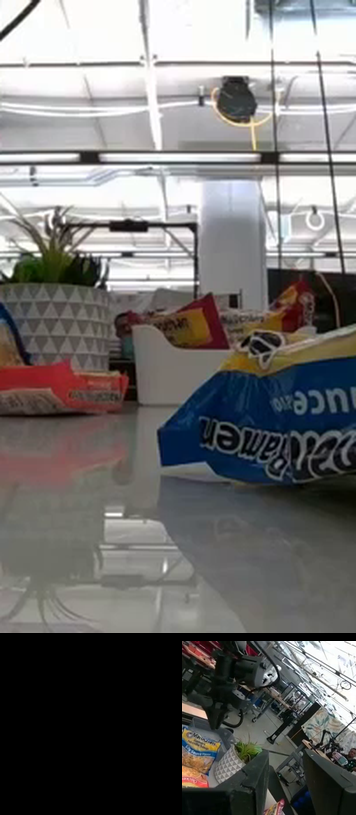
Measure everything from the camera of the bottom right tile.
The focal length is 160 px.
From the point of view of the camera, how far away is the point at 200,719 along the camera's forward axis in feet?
2.11

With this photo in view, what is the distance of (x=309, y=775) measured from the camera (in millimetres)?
90

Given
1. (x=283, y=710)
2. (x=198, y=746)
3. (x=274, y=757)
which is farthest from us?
(x=283, y=710)

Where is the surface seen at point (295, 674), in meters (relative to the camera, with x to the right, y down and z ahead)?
(0.882, -1.769, 5.222)

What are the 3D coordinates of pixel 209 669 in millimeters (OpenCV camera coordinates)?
(-1137, -1110, 2979)

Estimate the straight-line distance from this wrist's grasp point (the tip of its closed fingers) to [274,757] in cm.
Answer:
337.7

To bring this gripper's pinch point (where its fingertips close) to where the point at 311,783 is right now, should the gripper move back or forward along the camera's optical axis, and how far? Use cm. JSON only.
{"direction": "back", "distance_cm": 2.1}

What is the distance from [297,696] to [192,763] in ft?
15.91

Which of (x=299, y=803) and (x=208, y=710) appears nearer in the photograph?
(x=208, y=710)

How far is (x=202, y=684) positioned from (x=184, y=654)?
1.842 ft

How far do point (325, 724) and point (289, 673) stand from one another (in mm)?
2147

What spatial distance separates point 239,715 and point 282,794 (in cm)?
218.1

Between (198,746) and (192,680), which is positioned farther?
(192,680)

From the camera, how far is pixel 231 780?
0.06 metres

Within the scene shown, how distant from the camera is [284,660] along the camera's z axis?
5.34 m

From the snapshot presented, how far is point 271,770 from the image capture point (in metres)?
2.83

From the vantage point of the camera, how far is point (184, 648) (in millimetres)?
2644

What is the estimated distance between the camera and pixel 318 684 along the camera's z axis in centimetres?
510.7

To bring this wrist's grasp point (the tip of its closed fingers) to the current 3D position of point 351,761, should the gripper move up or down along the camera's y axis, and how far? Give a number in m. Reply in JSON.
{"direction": "down", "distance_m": 0.568}

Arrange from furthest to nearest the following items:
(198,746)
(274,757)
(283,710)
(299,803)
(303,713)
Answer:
(283,710) > (303,713) > (274,757) > (299,803) > (198,746)

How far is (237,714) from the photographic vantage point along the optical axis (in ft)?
12.59

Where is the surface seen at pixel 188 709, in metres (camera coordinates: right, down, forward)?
(-0.395, -0.091, 0.767)

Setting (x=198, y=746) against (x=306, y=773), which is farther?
(x=198, y=746)

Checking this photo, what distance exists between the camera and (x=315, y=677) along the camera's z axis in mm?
5127

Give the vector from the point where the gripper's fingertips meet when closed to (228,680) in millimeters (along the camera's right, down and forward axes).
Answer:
(-118, -145, 305)

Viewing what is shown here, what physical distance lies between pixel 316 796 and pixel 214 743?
46.9 centimetres

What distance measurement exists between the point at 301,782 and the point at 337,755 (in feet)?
2.88
